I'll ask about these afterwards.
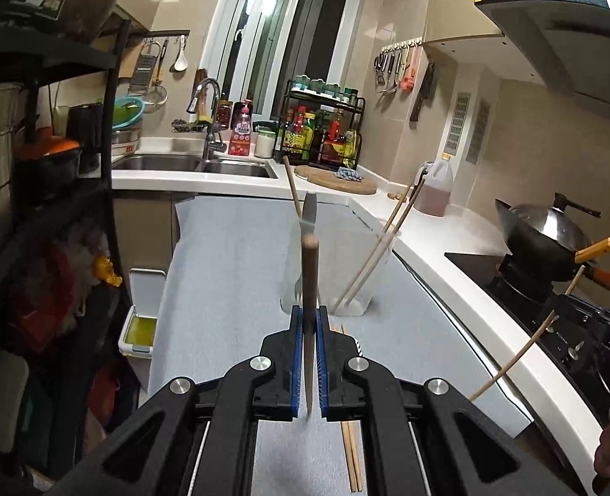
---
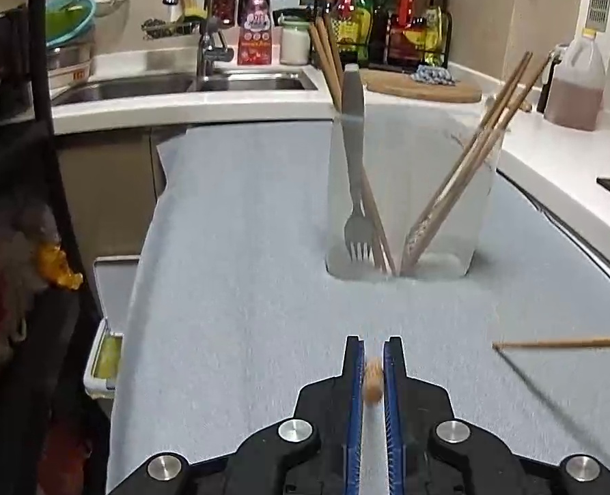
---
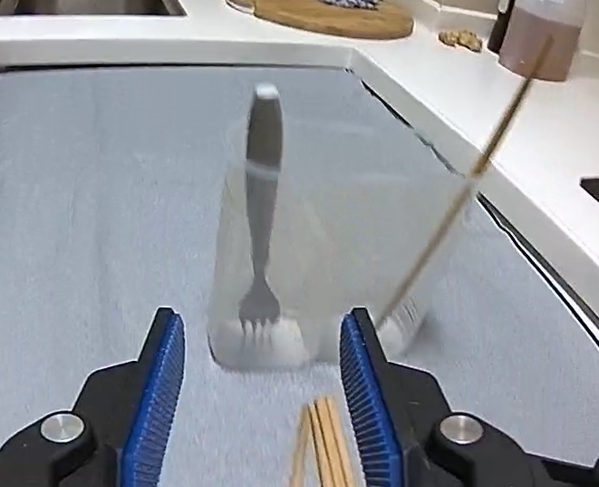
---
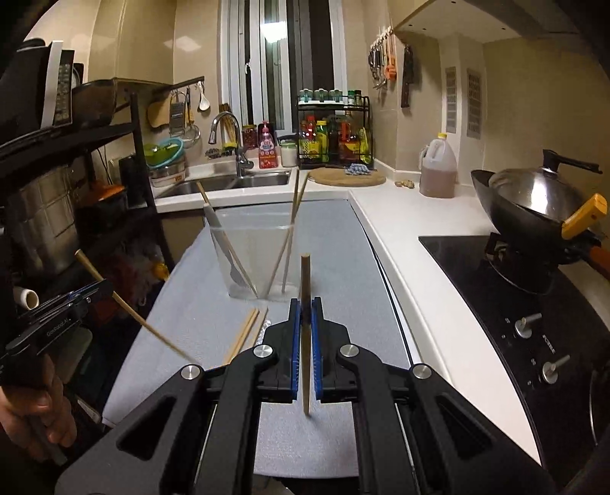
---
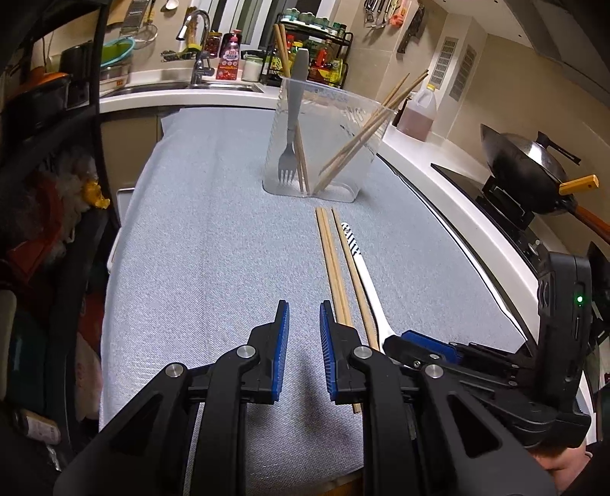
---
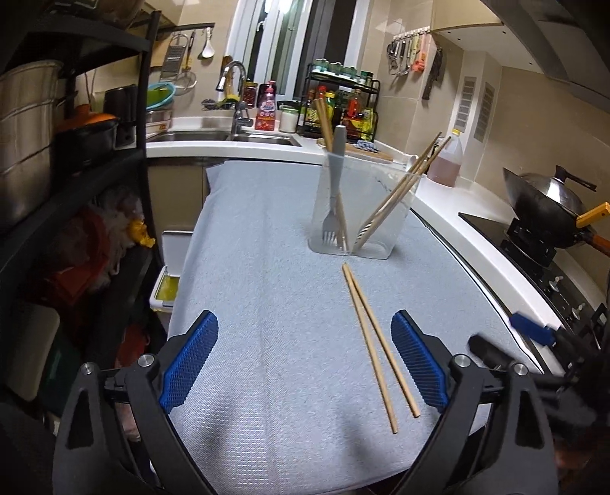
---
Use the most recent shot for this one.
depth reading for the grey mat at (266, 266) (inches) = 12.5
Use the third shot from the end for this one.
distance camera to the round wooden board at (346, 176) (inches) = 37.6
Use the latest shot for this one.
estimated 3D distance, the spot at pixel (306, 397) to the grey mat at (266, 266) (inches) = 7.3
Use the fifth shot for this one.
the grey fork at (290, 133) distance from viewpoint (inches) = 10.3
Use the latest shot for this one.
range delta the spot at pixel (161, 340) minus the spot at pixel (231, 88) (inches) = -10.5
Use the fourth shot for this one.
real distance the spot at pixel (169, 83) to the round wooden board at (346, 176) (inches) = 49.4
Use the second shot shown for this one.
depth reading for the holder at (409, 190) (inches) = 13.8
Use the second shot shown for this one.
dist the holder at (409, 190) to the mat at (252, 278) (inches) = 6.4
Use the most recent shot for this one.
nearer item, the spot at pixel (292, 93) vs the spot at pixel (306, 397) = spot at pixel (306, 397)
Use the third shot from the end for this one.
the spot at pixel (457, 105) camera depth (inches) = 25.3
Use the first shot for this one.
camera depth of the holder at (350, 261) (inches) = 14.3
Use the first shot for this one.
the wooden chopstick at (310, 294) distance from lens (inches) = 4.4
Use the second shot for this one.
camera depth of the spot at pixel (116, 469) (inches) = 8.8
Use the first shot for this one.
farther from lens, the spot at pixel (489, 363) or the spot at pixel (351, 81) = spot at pixel (351, 81)
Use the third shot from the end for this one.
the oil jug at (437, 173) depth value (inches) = 28.6
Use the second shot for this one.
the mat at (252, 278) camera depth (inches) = 15.3
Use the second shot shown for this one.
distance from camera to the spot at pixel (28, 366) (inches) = 26.1
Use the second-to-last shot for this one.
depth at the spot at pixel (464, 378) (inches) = 3.8
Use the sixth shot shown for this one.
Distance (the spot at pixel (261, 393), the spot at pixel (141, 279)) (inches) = 28.6
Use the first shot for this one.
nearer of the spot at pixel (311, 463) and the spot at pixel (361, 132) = spot at pixel (311, 463)
